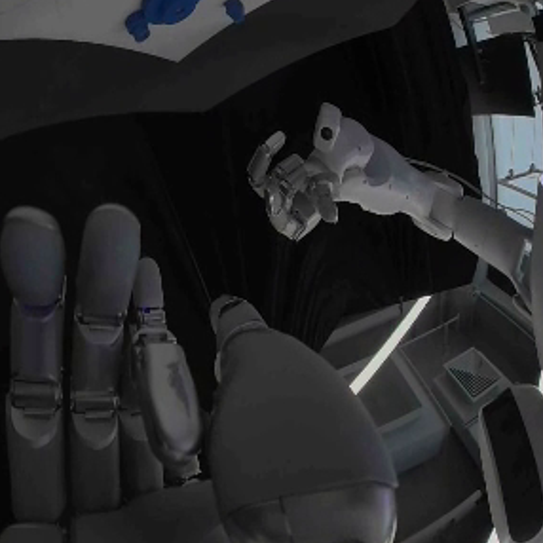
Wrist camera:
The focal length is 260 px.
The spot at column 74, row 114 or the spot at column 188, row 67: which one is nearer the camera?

the spot at column 74, row 114

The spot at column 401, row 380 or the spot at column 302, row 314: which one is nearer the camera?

the spot at column 302, row 314

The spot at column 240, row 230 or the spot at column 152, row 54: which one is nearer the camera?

the spot at column 152, row 54

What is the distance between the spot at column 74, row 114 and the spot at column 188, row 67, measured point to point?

20.0 cm

